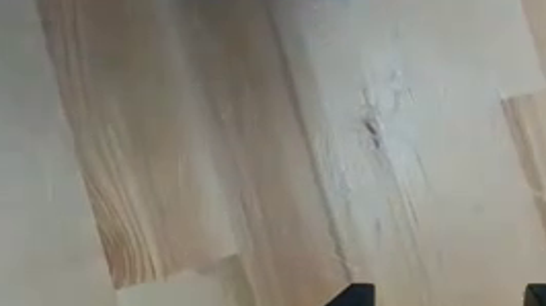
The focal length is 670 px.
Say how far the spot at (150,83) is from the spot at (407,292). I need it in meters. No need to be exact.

About 0.12 m, straight-line.

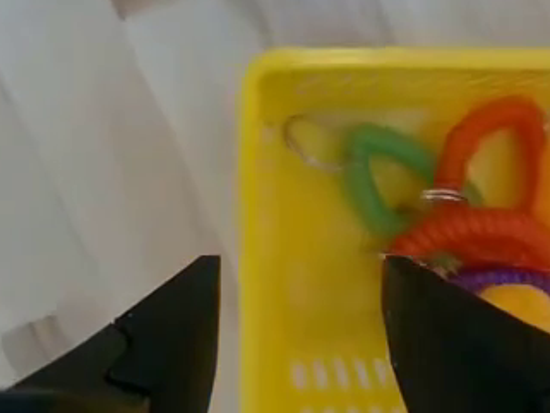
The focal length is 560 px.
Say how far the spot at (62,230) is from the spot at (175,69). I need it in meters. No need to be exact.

About 0.07 m, straight-line.

